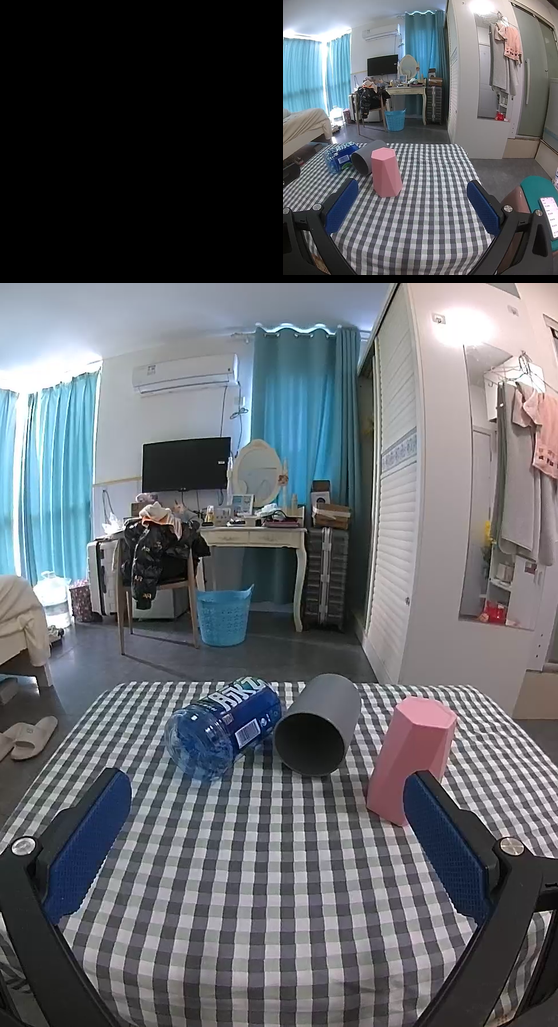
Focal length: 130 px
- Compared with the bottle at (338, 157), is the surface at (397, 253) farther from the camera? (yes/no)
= no
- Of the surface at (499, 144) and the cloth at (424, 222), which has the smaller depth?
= cloth at (424, 222)
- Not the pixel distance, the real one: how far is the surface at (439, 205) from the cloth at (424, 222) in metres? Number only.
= 0.053
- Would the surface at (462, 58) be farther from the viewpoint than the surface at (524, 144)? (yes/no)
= no
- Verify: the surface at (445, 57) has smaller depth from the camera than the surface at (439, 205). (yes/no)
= no
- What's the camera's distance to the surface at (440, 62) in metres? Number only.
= 2.311
